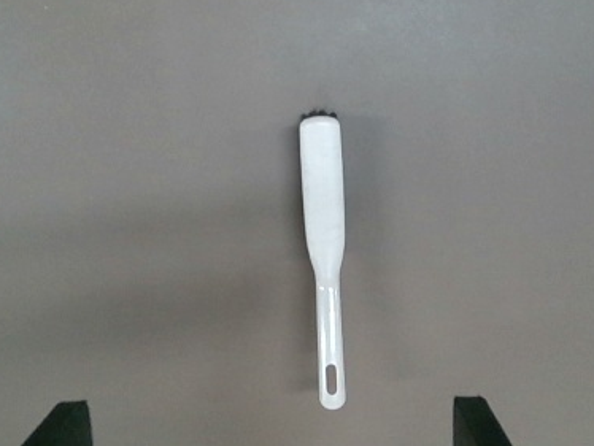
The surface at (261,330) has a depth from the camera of 66 centimeters.
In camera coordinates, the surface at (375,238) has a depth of 64 centimeters.
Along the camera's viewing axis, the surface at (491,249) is 64 centimeters out.
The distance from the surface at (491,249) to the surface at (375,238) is 12 centimeters.
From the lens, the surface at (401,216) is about 63 centimeters away.
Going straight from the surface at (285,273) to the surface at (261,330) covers 7 centimeters.
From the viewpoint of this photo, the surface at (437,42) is 59 centimeters away.
